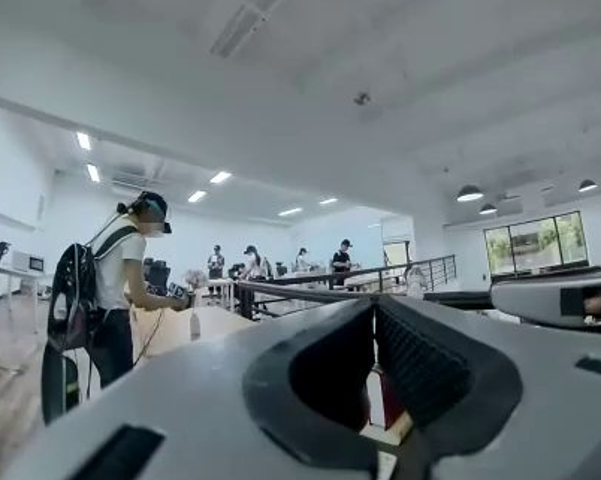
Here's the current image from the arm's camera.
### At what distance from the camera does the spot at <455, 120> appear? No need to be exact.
about 10 feet

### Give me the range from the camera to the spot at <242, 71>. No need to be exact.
about 7 feet

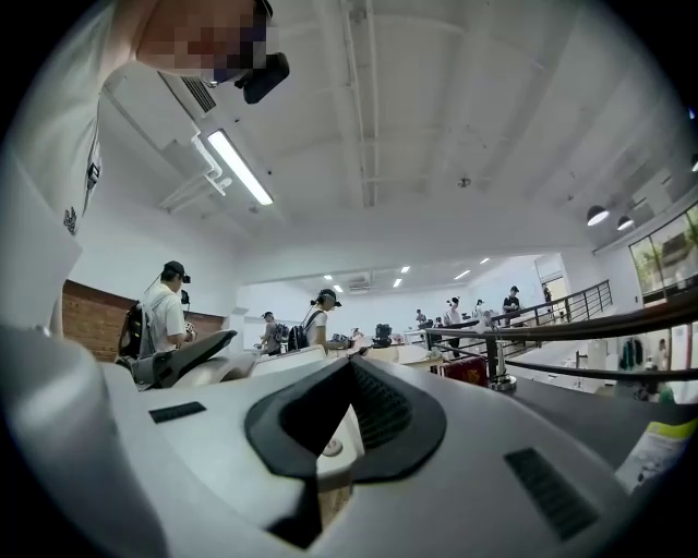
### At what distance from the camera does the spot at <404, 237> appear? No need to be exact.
about 9 feet

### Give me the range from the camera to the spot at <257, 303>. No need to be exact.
about 12 feet

